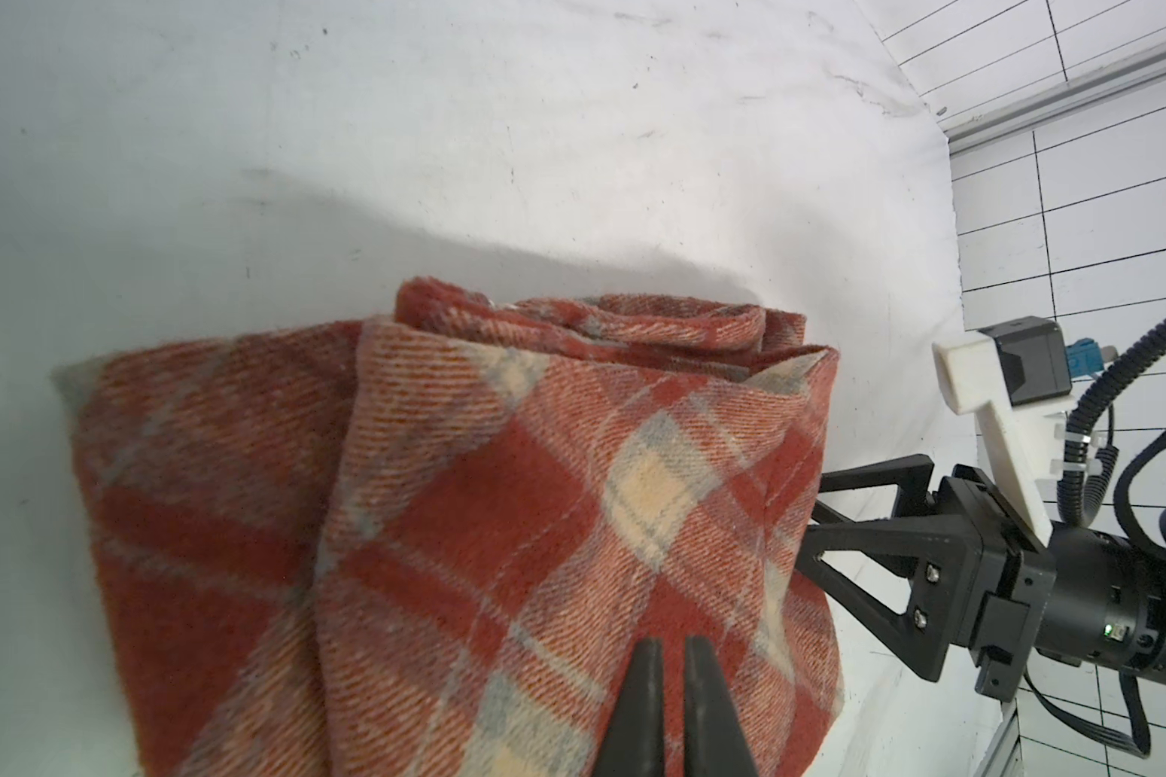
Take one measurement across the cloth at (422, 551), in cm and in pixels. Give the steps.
Real size ≈ 20.4 cm
Opposite edges: (93, 555), (795, 547)
Size in the image = √((795 − 93)² + (555 − 547)²) = 702 px
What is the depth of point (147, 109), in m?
0.118
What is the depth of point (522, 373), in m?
0.139
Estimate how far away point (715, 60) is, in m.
0.302
